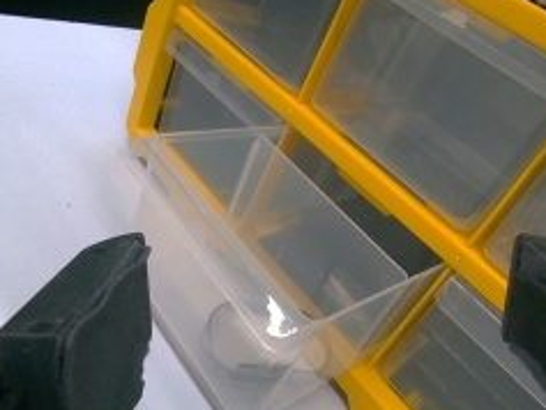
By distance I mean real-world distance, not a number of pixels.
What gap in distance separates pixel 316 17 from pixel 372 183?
94mm

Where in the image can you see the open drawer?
(270,275)

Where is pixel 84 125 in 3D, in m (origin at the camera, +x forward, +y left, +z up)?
(0.401, 0.149, 0.062)

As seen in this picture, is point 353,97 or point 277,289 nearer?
point 277,289

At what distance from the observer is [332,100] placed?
0.27 m

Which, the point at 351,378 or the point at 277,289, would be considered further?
the point at 351,378

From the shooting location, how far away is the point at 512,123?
20.9 centimetres

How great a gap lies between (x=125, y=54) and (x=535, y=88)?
43.9 cm

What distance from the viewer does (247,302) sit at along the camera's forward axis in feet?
0.59

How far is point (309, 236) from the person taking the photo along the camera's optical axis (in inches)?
10.35

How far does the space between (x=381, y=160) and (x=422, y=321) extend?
0.09 metres

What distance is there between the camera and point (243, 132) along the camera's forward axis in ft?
0.88

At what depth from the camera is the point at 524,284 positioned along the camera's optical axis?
0.297 feet

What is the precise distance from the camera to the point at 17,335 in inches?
2.50

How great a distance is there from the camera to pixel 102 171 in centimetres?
36.4

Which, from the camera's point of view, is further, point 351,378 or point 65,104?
point 65,104

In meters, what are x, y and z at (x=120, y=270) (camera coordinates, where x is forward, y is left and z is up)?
(0.083, 0.025, -0.011)

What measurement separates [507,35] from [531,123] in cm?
3.6
